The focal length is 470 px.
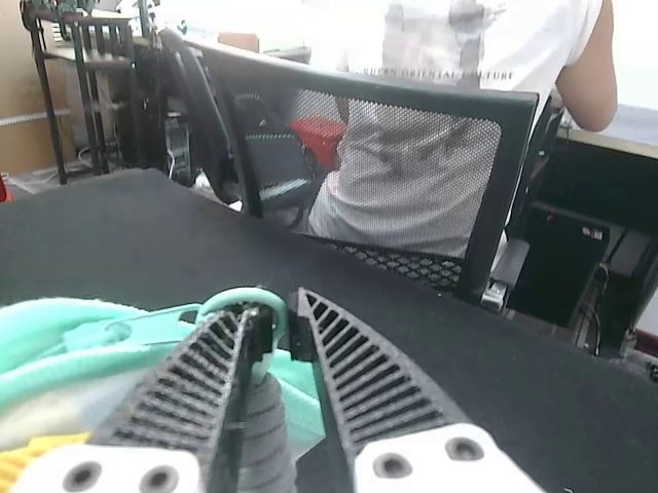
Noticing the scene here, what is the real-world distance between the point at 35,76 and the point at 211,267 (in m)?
2.15

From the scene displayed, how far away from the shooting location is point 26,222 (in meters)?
0.57

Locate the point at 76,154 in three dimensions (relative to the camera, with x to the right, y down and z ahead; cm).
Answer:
(-121.6, -42.6, 232.2)

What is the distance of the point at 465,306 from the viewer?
19.09 inches

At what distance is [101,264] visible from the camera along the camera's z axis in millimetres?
504

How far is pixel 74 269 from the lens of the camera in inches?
19.33

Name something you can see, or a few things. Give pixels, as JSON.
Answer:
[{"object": "mint ring", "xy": [244, 304]}, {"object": "mesh chair", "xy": [411, 164]}]

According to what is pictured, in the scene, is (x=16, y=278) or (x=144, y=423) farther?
(x=16, y=278)

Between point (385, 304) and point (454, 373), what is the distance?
10.4 centimetres

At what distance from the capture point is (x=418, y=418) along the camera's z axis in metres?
0.09

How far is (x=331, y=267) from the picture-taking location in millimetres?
532

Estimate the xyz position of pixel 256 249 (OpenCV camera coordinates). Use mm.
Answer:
(-78, 10, 554)

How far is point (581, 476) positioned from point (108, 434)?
1.148 feet

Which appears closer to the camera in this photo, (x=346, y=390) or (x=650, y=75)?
(x=346, y=390)

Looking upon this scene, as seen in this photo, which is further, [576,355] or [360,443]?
[576,355]

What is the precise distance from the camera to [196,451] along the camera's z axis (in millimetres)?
78

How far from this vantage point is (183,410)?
0.09 metres

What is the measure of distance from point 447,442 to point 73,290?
466mm
